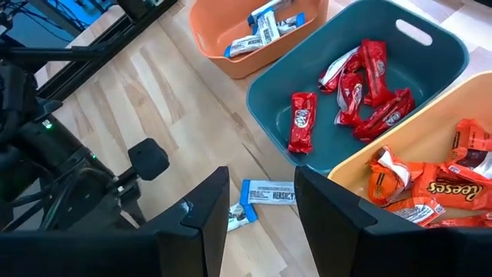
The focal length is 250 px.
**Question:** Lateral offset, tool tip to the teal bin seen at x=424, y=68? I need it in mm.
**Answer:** Looks like 198 millimetres right.

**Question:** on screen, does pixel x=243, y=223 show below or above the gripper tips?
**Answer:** Pixel x=243, y=223 appears below the gripper tips in the photo.

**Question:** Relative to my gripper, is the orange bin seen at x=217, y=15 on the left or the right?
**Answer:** Left.

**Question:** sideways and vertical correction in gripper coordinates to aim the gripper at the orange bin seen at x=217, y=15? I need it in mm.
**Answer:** It's 58 millimetres left and 102 millimetres up in the gripper's frame.

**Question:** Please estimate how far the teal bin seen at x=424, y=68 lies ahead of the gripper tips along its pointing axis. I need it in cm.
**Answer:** Approximately 20 centimetres.

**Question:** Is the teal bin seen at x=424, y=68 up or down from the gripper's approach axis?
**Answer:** In the tool frame, pointing straight at the teal bin seen at x=424, y=68 requires the gripper to move up.

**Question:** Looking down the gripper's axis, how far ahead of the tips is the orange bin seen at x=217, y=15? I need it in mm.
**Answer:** 388 millimetres in the pointing direction.

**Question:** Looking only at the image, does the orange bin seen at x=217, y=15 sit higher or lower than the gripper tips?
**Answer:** In the image, the orange bin seen at x=217, y=15 appears higher than the gripper tips.

